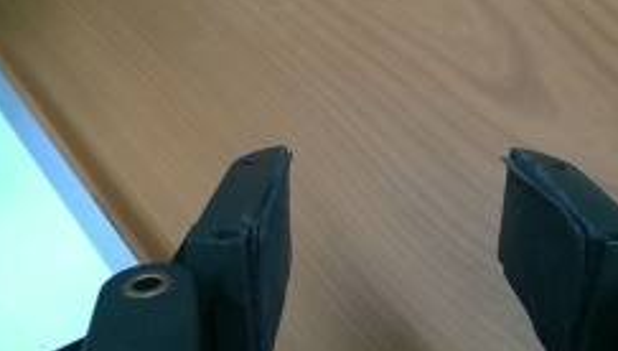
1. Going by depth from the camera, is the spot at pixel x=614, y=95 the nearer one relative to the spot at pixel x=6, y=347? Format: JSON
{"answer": false}
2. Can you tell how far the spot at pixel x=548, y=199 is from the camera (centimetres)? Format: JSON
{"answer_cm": 8.1}
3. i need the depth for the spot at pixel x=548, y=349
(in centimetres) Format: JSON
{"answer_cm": 8.2}
